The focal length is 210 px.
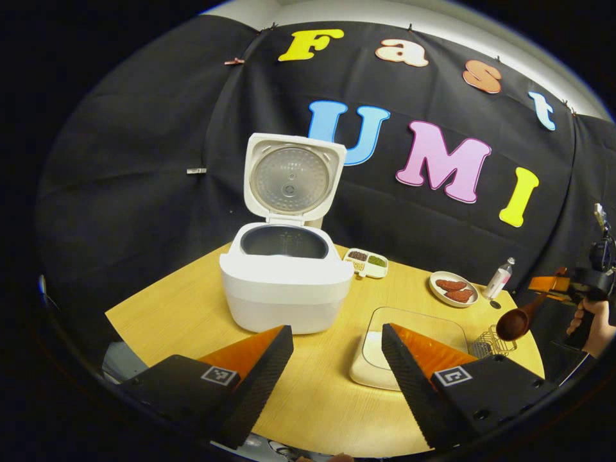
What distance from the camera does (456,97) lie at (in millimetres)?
489

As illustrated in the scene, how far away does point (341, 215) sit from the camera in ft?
2.84

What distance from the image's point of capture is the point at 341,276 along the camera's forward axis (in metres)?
0.32

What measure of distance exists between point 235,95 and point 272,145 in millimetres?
712

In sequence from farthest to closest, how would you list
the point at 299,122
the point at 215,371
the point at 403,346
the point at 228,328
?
the point at 299,122 > the point at 228,328 > the point at 403,346 > the point at 215,371

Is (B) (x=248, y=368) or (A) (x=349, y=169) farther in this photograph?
(A) (x=349, y=169)

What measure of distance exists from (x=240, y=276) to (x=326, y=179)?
1.168 ft

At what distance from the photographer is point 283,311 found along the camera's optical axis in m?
0.32

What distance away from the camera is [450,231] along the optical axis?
2.325 feet

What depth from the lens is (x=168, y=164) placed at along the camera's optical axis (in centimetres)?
72.9

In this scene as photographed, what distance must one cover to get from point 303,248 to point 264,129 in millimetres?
666

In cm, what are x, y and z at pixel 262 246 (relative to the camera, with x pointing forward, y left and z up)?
(54.1, 12.3, -4.7)

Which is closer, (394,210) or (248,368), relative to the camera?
(248,368)

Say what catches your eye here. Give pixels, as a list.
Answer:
- wooden spoon (516, 321)
- single wire chopstick holder (493, 339)

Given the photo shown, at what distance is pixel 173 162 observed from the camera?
749mm

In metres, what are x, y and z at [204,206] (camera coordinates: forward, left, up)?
(0.997, 0.561, 0.146)

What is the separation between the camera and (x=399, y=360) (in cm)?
9.1

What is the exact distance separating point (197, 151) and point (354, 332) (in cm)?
106.3
